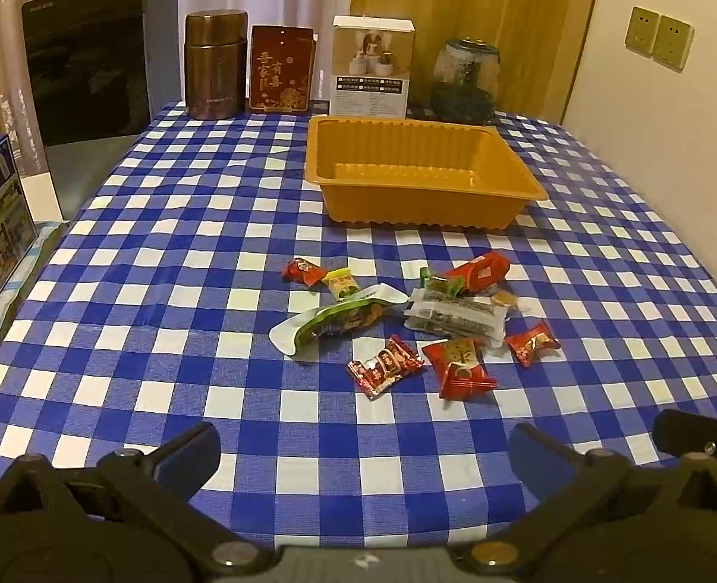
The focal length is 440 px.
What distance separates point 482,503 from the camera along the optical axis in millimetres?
265

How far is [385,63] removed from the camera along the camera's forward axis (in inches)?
26.67

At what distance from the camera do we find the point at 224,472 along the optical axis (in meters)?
0.267

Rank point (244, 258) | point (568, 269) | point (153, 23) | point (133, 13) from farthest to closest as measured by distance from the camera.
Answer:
point (153, 23) > point (133, 13) > point (568, 269) > point (244, 258)

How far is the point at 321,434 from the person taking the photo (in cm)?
30.0

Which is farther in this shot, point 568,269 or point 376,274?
point 568,269

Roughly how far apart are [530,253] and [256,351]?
335 mm

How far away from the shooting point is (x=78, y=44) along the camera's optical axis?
2.379ft

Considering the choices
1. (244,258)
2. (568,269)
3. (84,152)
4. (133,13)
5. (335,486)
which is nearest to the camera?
(335,486)

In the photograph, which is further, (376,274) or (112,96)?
(112,96)

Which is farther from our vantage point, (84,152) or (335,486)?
(84,152)

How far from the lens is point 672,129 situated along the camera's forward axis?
0.578 meters

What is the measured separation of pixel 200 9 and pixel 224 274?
4.845ft

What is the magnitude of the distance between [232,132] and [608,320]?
62.3 centimetres

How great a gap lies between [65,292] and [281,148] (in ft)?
1.296

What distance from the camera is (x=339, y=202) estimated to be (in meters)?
0.481

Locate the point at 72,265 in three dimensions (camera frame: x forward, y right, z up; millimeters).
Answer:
(405, -307, 32)

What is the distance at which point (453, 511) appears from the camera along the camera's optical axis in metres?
0.261

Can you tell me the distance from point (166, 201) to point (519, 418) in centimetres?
46.4

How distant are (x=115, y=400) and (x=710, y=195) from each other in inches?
31.28

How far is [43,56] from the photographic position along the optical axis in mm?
717

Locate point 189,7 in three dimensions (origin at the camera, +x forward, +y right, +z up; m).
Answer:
(1.329, -0.634, 1.076)

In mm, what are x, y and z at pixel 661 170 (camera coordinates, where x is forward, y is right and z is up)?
(622, 525, 220)
